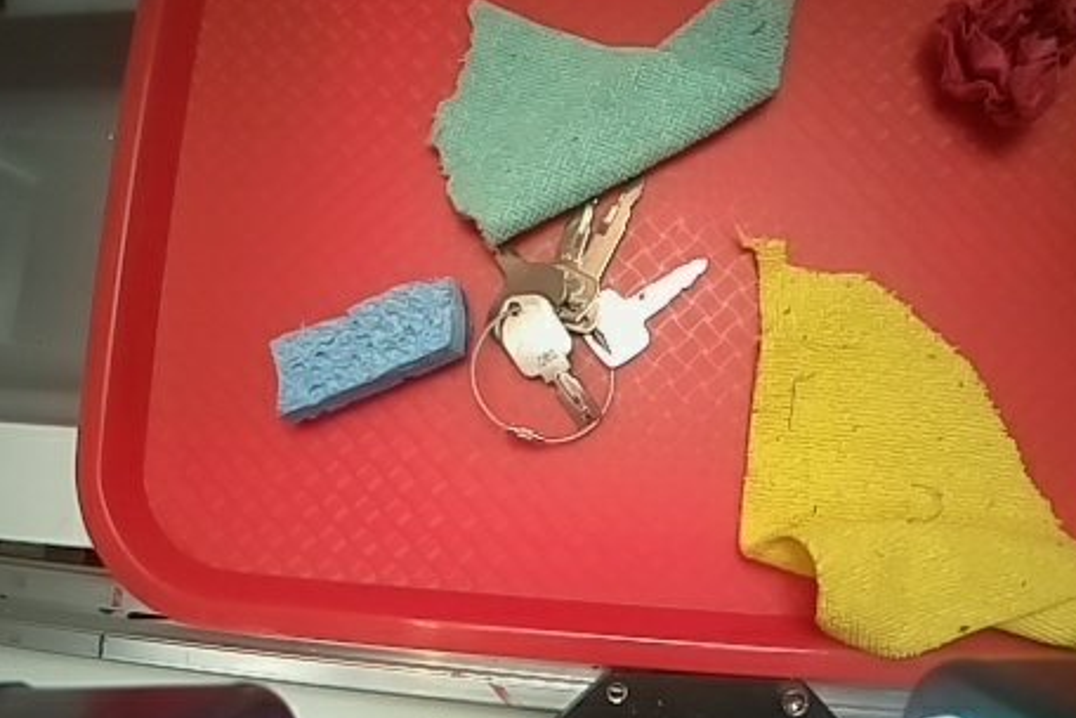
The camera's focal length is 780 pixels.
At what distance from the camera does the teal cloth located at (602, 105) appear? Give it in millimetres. Approximately 283mm.
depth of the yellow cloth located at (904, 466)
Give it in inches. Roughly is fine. Approximately 11in.
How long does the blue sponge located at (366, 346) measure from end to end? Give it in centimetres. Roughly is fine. Approximately 7cm.
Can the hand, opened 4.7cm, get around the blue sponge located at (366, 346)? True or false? True.
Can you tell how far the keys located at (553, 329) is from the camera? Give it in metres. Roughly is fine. Approximately 0.28m.
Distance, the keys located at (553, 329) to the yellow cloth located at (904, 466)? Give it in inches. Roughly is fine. Approximately 5in.
